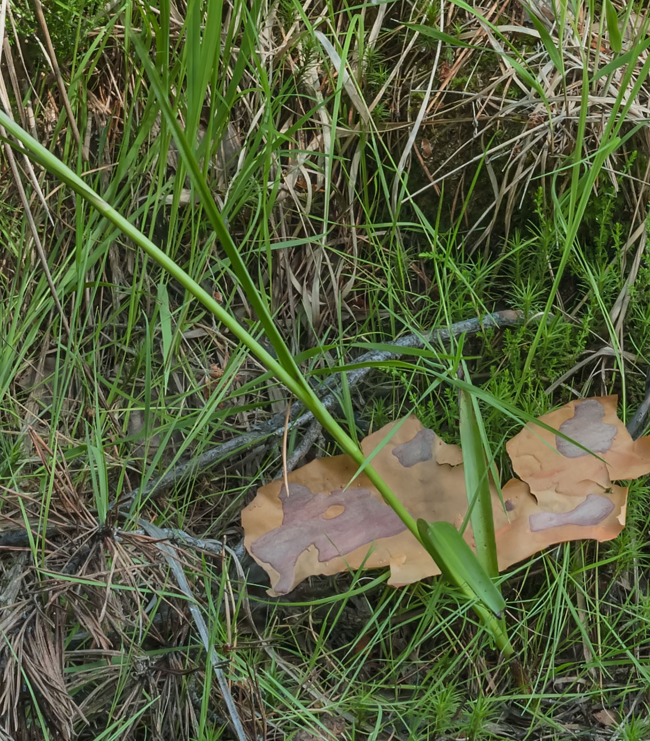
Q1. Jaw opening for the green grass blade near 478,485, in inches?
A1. Just about 0.5 in.

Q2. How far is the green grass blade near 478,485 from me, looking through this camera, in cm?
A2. Roughly 47.3 cm.

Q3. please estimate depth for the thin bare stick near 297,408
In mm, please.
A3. 562 mm.

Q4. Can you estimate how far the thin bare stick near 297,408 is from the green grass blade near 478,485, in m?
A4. Around 0.133 m, point to point.

